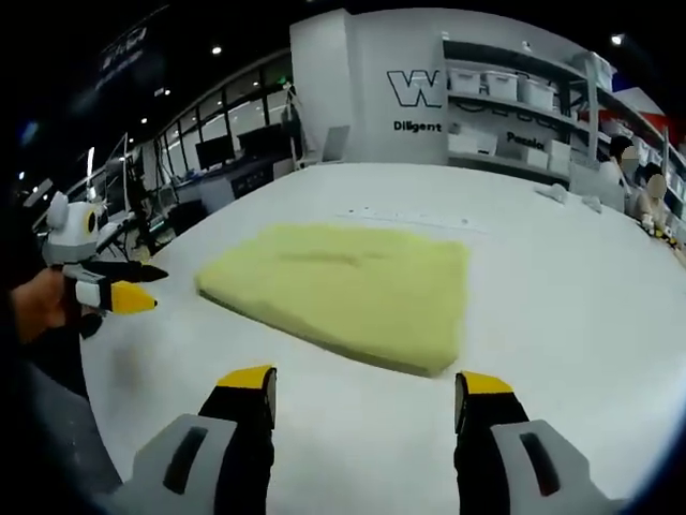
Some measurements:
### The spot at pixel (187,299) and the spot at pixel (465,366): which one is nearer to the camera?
spot at pixel (465,366)

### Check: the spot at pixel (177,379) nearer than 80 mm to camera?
no

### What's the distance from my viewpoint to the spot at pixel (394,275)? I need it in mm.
264

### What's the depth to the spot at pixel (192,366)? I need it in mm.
175

